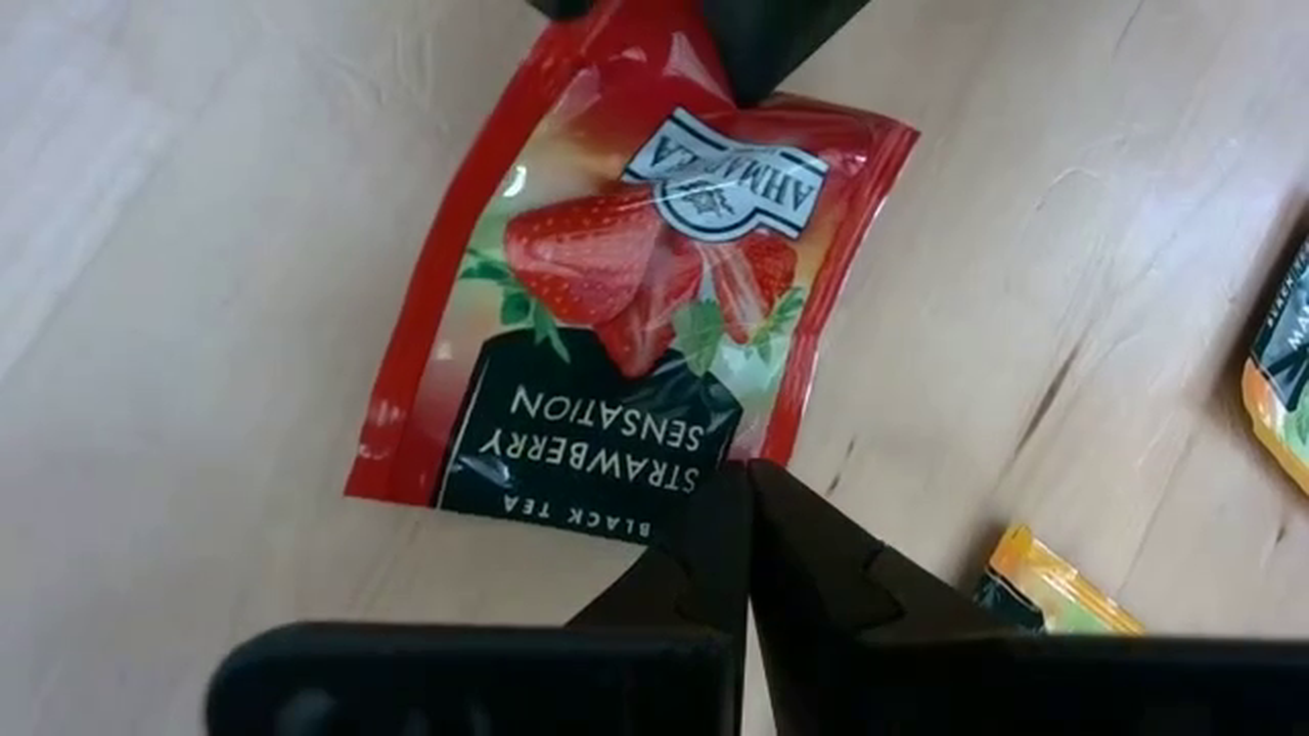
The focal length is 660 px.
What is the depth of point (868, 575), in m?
0.067
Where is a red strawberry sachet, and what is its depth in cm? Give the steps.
Position in the image: (657, 213)
Edges: (537, 523), (719, 69)
Size in pixels = sqrt((719 - 537)^2 + (523 - 69)^2) = 489 px
Real size ≈ 8.1 cm
Distance = focal length * real size / size in pixels = 660 * 8.1 / 489 = 10.9 cm
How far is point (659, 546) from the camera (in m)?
0.074
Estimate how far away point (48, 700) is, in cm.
9.4
